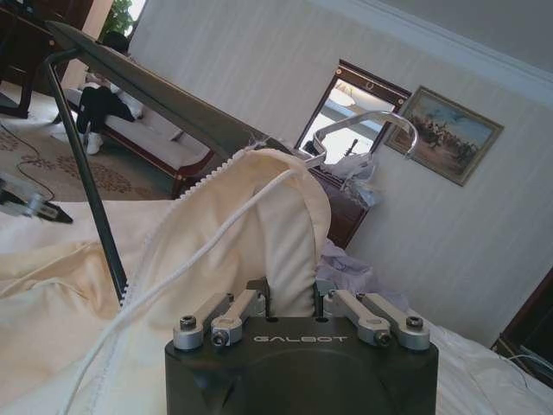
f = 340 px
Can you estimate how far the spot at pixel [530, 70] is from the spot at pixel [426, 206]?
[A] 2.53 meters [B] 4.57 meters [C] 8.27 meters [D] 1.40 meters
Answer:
D
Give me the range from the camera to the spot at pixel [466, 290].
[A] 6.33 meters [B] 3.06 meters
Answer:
B
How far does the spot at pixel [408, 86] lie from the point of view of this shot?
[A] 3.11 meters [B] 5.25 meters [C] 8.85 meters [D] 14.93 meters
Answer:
A
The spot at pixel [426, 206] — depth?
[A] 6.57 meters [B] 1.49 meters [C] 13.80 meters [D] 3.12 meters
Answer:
D
